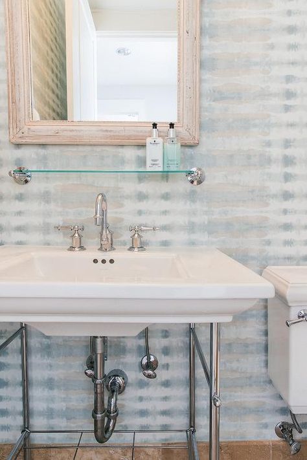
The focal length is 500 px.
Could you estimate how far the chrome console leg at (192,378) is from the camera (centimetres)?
about 170.0 centimetres
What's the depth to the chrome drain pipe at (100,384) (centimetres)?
about 151.6 centimetres
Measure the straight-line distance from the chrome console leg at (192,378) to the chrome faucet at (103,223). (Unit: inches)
about 24.0 inches
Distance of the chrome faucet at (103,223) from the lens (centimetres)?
about 156.9 centimetres
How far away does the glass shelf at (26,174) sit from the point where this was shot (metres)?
about 1.681 metres
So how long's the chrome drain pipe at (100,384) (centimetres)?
about 31.7 centimetres
